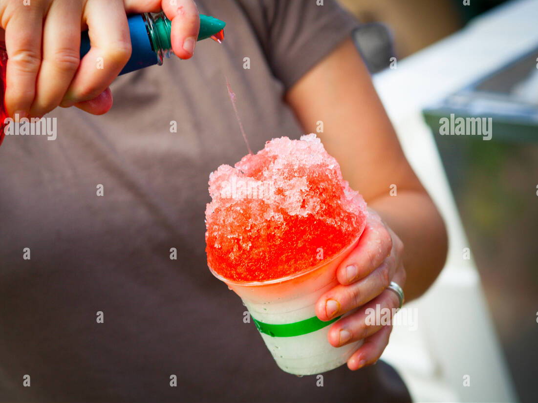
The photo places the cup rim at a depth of 44.6 centimetres.
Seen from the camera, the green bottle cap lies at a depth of 43.6 centimetres.
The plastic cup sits 47.1 centimetres from the camera.
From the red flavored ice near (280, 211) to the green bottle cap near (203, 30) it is 11.8 centimetres.
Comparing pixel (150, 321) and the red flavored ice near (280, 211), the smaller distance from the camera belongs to the red flavored ice near (280, 211).
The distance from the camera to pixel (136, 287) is 59.5 centimetres.
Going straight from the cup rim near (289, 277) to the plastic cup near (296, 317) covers 3.8 centimetres.
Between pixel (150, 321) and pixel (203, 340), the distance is 4.8 centimetres.
